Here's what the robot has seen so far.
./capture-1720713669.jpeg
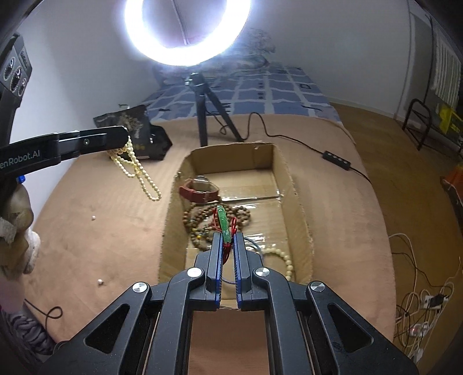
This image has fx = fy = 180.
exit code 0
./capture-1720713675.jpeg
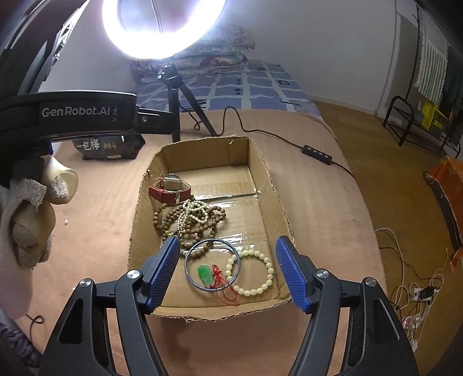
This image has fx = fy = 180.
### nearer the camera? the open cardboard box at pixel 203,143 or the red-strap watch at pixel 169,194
red-strap watch

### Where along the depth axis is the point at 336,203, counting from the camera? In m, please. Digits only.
0.275

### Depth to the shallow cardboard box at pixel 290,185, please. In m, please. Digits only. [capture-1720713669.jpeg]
0.250

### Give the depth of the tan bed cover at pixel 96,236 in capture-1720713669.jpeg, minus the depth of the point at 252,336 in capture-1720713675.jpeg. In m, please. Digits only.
0.135

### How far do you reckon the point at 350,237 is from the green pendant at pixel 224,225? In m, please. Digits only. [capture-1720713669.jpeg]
0.238

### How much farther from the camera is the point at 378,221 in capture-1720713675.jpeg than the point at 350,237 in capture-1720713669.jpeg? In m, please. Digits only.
0.343

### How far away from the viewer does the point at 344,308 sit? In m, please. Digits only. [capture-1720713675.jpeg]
0.165

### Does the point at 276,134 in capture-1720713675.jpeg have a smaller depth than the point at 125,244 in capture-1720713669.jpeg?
no

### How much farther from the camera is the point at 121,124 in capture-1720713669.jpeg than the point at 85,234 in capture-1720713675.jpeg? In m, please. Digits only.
0.122

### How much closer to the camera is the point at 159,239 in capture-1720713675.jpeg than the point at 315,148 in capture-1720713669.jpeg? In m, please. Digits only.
0.147

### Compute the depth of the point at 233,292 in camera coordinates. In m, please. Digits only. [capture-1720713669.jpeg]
0.209

